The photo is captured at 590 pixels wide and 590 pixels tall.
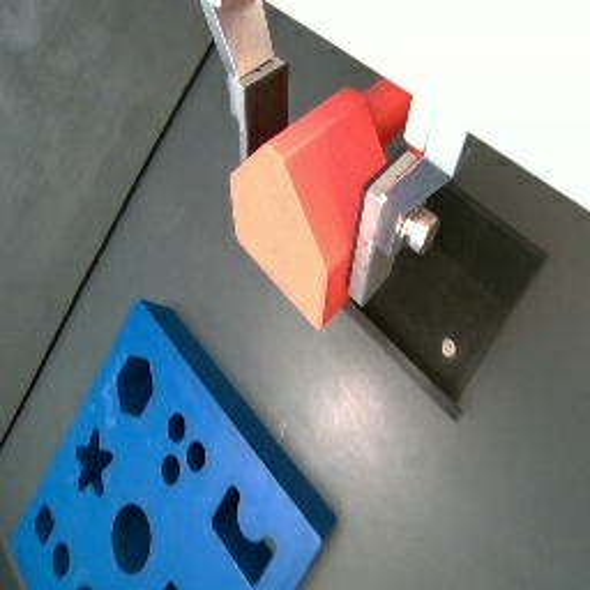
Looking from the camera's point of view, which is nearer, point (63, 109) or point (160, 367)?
point (160, 367)

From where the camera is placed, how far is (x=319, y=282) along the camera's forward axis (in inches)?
5.04

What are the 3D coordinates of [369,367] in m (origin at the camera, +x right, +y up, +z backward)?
(0.070, -0.045, -0.308)

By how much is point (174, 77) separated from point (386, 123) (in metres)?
0.332

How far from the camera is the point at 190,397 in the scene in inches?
12.07

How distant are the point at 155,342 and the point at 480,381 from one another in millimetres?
274

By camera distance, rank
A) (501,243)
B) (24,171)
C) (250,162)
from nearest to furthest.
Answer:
(250,162) → (501,243) → (24,171)

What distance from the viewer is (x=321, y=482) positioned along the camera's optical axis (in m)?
0.309

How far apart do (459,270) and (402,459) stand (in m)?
0.123

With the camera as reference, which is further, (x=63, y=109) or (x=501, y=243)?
(x=63, y=109)

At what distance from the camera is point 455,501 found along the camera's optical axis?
273 millimetres

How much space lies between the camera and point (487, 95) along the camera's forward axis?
0.216 feet

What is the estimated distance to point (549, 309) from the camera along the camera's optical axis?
26.8 cm

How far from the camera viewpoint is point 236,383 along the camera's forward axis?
34.9cm

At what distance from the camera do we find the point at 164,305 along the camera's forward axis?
39.0 centimetres

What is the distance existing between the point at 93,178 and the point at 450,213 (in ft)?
1.218

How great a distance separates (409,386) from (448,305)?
0.058 meters

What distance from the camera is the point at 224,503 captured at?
296mm

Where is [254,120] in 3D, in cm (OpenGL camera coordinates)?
(-1.3, 5.3, -14.4)

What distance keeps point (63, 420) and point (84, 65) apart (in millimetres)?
298

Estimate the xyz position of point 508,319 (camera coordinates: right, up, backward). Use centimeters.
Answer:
(17.0, -1.3, -27.6)

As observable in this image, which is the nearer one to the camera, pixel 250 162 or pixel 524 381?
pixel 250 162

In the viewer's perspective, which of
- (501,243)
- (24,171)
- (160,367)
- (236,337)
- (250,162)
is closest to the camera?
(250,162)
